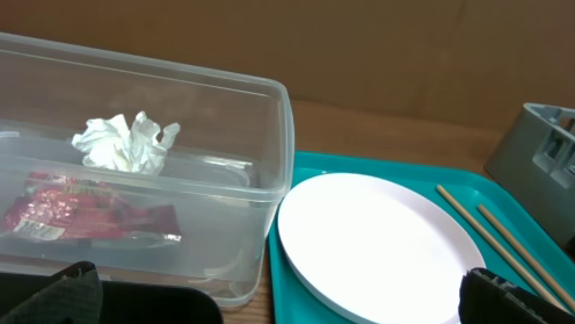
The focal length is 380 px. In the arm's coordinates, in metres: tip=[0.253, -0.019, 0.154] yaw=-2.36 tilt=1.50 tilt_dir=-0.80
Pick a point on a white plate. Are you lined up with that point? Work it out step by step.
White plate: at (383, 253)
Going straight down, the gripper lands: below the picture
Gap right in the picture ≈ 0.123 m
Gap up in the picture ≈ 0.181 m
Picture right, in the arm's axes = (cos(yaw), sin(yaw)) = (cos(-2.36), sin(-2.36)) = (-0.710, -0.704)
Picture up, in the arm's axes = (-sin(yaw), cos(yaw)) = (0.704, -0.710)
Move = gap right * picture right + gap up * picture up = 0.123 * (-0.710, -0.704) + 0.181 * (0.704, -0.710) = (0.040, -0.215) m
Target = tip + move = (0.253, -0.019) + (0.040, -0.215) = (0.293, -0.234) m
Distance to move = sqrt(0.040^2 + (-0.215)^2) = 0.219 m
Lined up (within 0.02 m)? 0.219 >= 0.02, so no
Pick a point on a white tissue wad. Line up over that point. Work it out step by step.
White tissue wad: at (123, 149)
Going straight down, the gripper lands: below the picture
Gap right in the picture ≈ -0.120 m
Gap up in the picture ≈ 0.219 m
Picture right, in the arm's axes = (cos(yaw), sin(yaw)) = (cos(-2.36), sin(-2.36)) = (-0.710, -0.704)
Picture up, in the arm's axes = (-sin(yaw), cos(yaw)) = (0.704, -0.710)
Move = gap right * picture right + gap up * picture up = -0.120 * (-0.710, -0.704) + 0.219 * (0.704, -0.710) = (0.239, -0.071) m
Target = tip + move = (0.253, -0.019) + (0.239, -0.071) = (0.492, -0.090) m
Distance to move = sqrt(0.239^2 + (-0.071)^2) = 0.249 m
Lined up to begin with (within 0.02 m)? 0.249 >= 0.02, so no
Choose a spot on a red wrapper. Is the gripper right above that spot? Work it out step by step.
Red wrapper: at (68, 208)
Going straight down, the gripper lands: below the picture
Gap right in the picture ≈ -0.122 m
Gap up in the picture ≈ 0.128 m
Picture right, in the arm's axes = (cos(yaw), sin(yaw)) = (cos(-2.36), sin(-2.36)) = (-0.710, -0.704)
Picture up, in the arm's axes = (-sin(yaw), cos(yaw)) = (0.704, -0.710)
Move = gap right * picture right + gap up * picture up = -0.122 * (-0.710, -0.704) + 0.128 * (0.704, -0.710) = (0.177, -0.005) m
Target = tip + move = (0.253, -0.019) + (0.177, -0.005) = (0.430, -0.024) m
Distance to move = sqrt(0.177^2 + (-0.005)^2) = 0.177 m
Lined up (within 0.02 m)? 0.177 >= 0.02, so no
